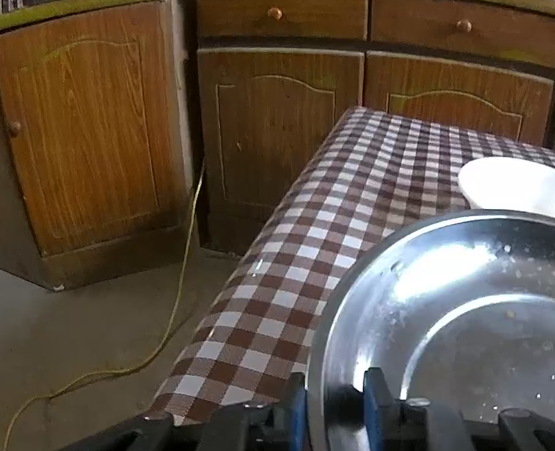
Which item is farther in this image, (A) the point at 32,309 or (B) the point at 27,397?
(A) the point at 32,309

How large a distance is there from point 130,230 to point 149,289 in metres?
0.149

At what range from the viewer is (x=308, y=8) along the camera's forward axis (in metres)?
0.818

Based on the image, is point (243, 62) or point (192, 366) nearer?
point (192, 366)

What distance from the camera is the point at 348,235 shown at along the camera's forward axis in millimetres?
389

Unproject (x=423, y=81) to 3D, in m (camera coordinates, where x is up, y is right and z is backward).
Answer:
(0.282, 0.269, -0.804)

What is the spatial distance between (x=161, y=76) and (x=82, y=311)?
56.6 cm

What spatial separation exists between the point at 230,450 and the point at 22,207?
1.048 metres

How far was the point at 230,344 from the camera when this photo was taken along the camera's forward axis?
0.280m

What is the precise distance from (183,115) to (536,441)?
103.0cm

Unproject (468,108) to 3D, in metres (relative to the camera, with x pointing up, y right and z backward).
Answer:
(0.232, 0.355, -0.792)

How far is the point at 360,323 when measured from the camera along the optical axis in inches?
6.71

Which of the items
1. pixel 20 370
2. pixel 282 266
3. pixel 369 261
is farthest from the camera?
pixel 20 370

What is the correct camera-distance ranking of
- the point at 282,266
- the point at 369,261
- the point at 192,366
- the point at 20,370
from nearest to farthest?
the point at 369,261
the point at 192,366
the point at 282,266
the point at 20,370

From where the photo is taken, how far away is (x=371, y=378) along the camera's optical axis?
129mm

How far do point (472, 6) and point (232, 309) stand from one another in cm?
71.3

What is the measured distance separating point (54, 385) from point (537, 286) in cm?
90.4

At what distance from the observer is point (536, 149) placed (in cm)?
61.3

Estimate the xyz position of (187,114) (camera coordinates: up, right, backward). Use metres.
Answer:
(0.261, -0.214, -1.029)

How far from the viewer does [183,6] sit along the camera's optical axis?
90.7 cm

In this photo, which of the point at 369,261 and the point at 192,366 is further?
the point at 192,366

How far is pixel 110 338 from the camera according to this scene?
3.046ft

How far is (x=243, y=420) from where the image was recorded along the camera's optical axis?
0.296 ft
